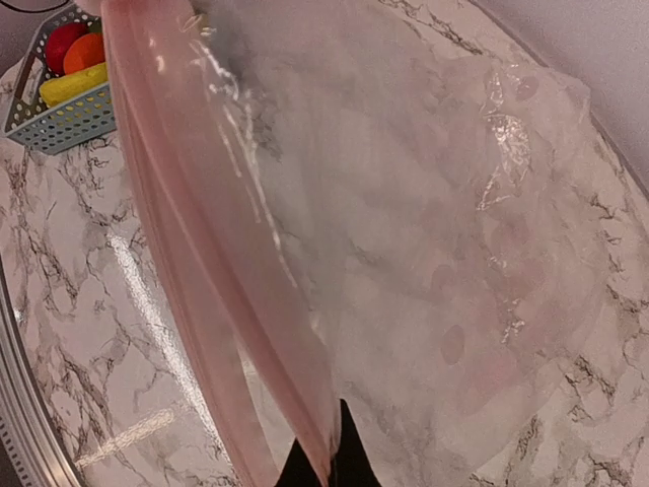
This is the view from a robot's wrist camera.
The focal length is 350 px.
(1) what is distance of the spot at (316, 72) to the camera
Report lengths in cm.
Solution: Close to 33.6 centimetres.
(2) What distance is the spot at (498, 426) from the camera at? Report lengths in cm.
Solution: About 24.5 centimetres.
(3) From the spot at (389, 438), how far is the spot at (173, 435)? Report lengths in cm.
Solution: Roughly 19.5 centimetres in a straight line.
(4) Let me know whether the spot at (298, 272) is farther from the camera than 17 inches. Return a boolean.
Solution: False
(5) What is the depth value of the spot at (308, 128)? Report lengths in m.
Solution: That's 0.321 metres.
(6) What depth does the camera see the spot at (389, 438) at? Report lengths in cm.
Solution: About 25.5 centimetres from the camera.
